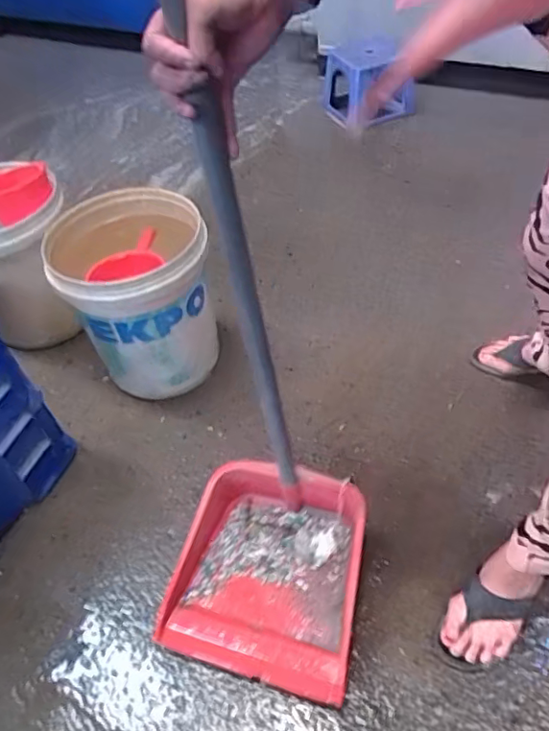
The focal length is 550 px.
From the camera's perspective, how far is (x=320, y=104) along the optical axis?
221.0 cm

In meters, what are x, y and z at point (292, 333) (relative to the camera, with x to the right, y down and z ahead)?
(0.043, -0.078, 1.332)

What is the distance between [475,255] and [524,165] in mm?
418

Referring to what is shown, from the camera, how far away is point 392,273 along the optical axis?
4.745ft

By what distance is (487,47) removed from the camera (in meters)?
1.80

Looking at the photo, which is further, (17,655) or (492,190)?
(492,190)

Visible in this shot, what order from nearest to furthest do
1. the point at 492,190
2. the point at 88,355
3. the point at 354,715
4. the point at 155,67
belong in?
1. the point at 155,67
2. the point at 354,715
3. the point at 88,355
4. the point at 492,190

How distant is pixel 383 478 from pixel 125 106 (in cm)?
214.6

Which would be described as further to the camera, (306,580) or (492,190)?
(492,190)

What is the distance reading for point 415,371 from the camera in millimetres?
1219

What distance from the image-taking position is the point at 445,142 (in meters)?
1.80

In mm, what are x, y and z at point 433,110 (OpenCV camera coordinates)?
(542, -869, 1883)

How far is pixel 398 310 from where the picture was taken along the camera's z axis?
135.7 cm

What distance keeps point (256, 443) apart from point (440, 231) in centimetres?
83.7

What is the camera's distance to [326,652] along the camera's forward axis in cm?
80.1

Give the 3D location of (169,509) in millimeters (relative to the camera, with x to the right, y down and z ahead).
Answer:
(-198, 273, 1042)

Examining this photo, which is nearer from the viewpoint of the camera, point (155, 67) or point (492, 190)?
point (155, 67)

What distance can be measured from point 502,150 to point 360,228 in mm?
517

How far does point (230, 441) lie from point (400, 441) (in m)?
0.34

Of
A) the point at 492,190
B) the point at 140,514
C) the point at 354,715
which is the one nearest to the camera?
the point at 354,715

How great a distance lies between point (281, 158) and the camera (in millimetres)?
2004

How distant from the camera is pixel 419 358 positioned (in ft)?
4.07

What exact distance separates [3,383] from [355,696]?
2.411 feet
